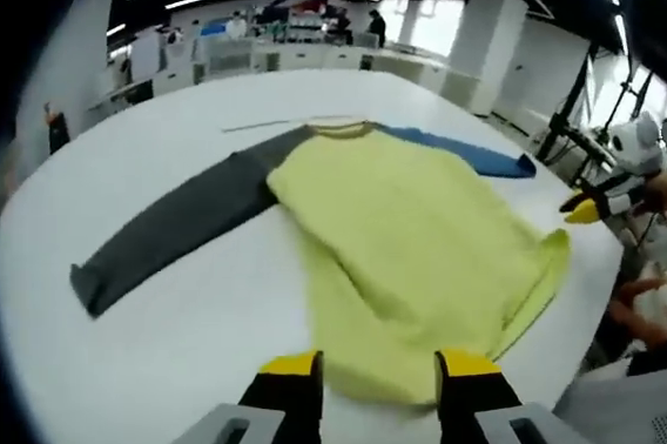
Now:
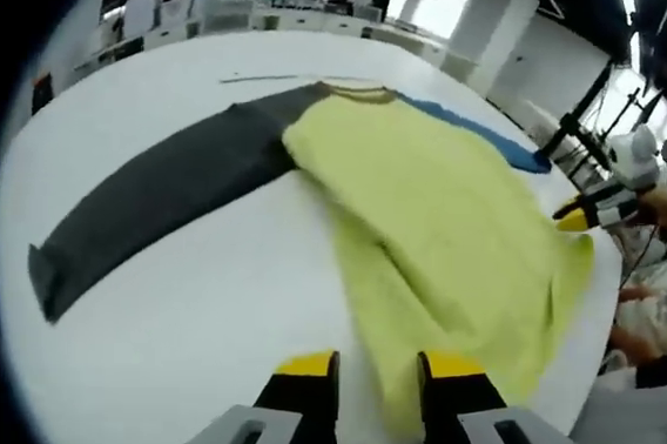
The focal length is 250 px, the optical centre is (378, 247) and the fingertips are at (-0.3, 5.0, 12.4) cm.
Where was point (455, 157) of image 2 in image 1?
[422, 178]
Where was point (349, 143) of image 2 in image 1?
[323, 178]
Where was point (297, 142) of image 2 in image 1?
[279, 183]
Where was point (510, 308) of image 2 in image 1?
[457, 301]
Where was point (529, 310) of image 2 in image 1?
[484, 307]
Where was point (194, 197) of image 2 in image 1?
[199, 230]
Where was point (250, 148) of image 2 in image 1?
[243, 189]
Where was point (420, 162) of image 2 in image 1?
[386, 186]
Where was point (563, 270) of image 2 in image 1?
[534, 269]
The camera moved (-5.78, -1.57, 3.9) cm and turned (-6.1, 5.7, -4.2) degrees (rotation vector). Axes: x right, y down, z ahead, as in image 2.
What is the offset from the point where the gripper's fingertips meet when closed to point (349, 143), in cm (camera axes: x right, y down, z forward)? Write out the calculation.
Same point in image 1: (323, 178)
Lens distortion: small
Corrected for the turn = (323, 178) rotated by (6.1, -5.7, 4.2) degrees = (300, 141)
Shift in x = 300 - 349 = -49 px
Pixels from centre = 300 - 378 = -78 px
Depth = (focal length * move right - pixels from centre * move ahead) / shift = (250 * (-5.78) - (-78) * 3.9) / (-49) = (-1445 - (-304.2)) / (-49) = -1140.8 / (-49) = 23.3 cm
Right of the camera: about -2.9 cm
Down from the camera: about -10.3 cm
Offset = (right, down, depth) - fingertips = (-2.9, -10.3, 23.3) - (-0.3, 5.0, 12.4) = (-2.6, -15.3, 10.9) cm
Between the fingers? no
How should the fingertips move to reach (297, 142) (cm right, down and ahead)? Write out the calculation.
Same point in image 1: (279, 183)
Lens distortion: large, but it mostly cancels out here
Corrected for the turn = (279, 183) rotated by (6.1, -5.7, 4.2) degrees = (251, 141)
Shift in x = 251 - 297 = -46 px
Pixels from centre = 251 - 378 = -127 px
Depth = (focal length * move right - pixels from centre * move ahead) / shift = (250 * (-5.78) - (-127) * 3.9) / (-46) = (-1445 - (-495.3)) / (-46) = -949.7 / (-46) = 20.6 cm
Right of the camera: about -7.3 cm
Down from the camera: about -9.5 cm
Offset = (right, down, depth) - fingertips = (-7.3, -9.5, 20.6) - (-0.3, 5.0, 12.4) = (-7.0, -14.5, 8.2) cm
Between the fingers? no
